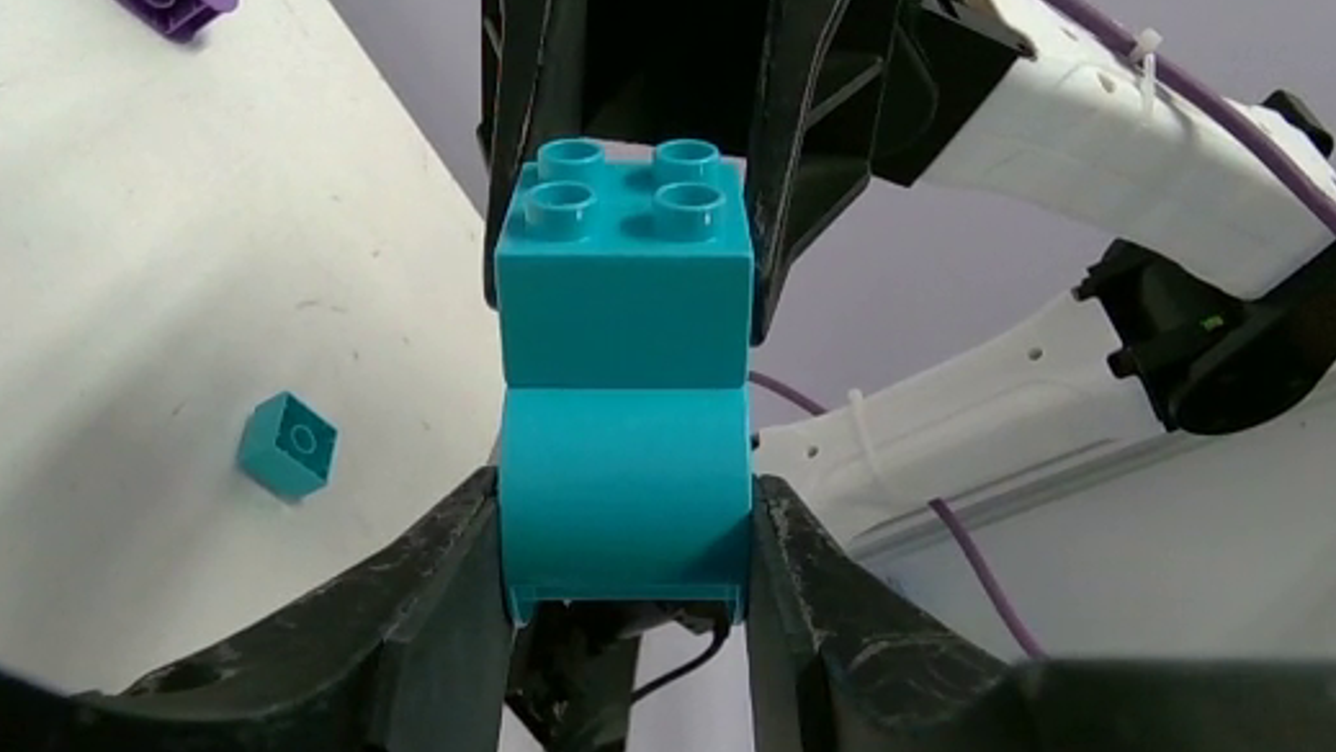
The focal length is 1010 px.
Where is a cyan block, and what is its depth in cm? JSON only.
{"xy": [289, 446], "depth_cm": 42.4}
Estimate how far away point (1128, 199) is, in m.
0.371
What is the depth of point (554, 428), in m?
0.131
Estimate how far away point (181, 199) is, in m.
0.452
